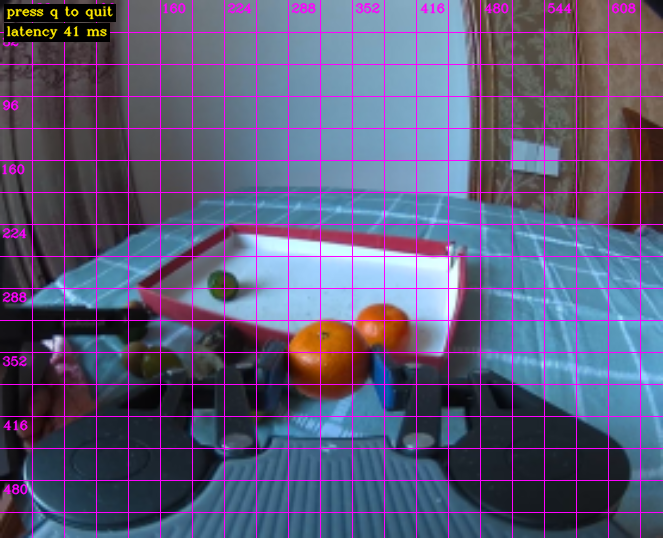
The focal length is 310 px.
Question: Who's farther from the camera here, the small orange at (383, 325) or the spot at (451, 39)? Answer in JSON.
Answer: {"estimate": "spot at (451, 39)"}

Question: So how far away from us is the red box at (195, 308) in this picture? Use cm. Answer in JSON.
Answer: {"estimate_cm": 25.7}

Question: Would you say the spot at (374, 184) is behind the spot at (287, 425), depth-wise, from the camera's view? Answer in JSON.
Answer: {"estimate": true}

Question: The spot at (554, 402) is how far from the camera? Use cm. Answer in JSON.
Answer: {"estimate_cm": 17.3}

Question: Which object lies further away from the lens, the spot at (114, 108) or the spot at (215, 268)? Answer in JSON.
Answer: {"estimate": "spot at (114, 108)"}

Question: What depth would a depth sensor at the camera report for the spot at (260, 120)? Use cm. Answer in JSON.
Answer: {"estimate_cm": 89.1}

